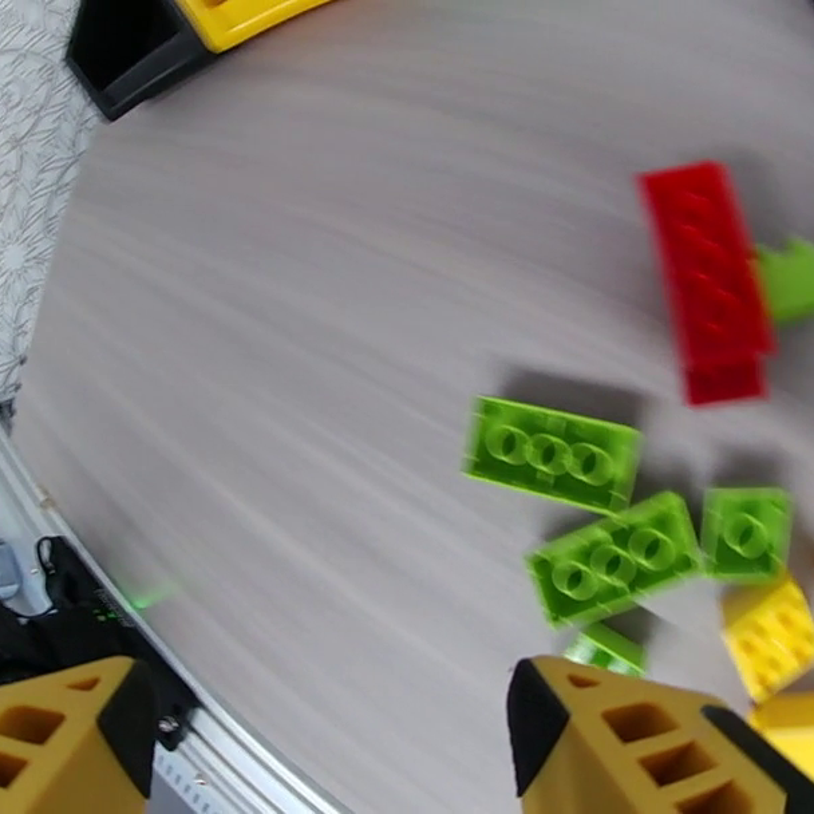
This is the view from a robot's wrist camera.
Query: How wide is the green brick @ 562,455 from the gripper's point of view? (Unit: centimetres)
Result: ~3.1 cm
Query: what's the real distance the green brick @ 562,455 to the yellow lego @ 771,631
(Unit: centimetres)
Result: ~10.4 cm
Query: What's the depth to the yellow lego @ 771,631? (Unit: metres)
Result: ~0.130 m
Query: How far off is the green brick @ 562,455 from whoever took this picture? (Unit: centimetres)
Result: ~19.3 cm
